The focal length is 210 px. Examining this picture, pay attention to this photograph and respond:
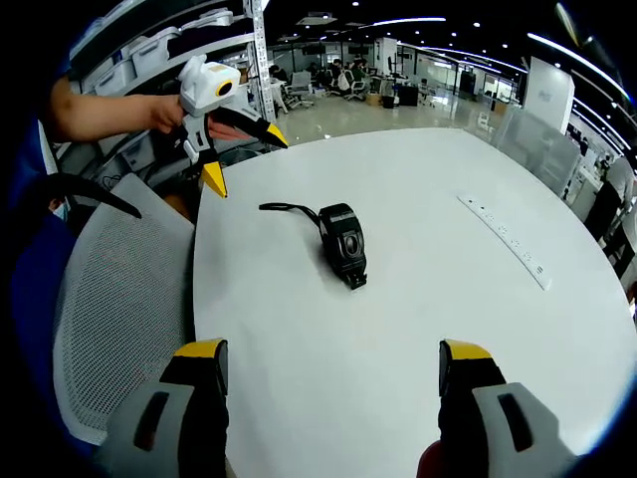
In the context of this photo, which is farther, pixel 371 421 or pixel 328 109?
pixel 328 109

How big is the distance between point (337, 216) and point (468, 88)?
7.16 meters

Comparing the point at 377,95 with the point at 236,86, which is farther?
the point at 377,95

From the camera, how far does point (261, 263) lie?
327mm

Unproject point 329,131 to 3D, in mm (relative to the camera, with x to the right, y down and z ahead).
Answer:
(50, -1701, 2910)

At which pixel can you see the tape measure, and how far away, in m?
(343, 240), 0.259 m

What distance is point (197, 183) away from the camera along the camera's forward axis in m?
1.06

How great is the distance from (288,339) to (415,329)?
0.535 ft

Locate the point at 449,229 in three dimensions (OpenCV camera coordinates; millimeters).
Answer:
(231, -27, 351)

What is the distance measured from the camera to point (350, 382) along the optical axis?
20.4cm

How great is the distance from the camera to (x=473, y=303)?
9.90 inches

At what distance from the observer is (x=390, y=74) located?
4.08m

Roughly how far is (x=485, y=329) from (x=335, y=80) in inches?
242.81

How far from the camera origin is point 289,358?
22.8cm

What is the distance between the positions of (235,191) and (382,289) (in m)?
0.41

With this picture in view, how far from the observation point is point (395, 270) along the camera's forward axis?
30.3 centimetres

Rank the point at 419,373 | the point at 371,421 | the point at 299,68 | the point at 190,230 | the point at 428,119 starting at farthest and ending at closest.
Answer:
the point at 299,68 > the point at 428,119 > the point at 190,230 > the point at 419,373 > the point at 371,421

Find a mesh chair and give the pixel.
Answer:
(110, 300)

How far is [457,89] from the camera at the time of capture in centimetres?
406.1
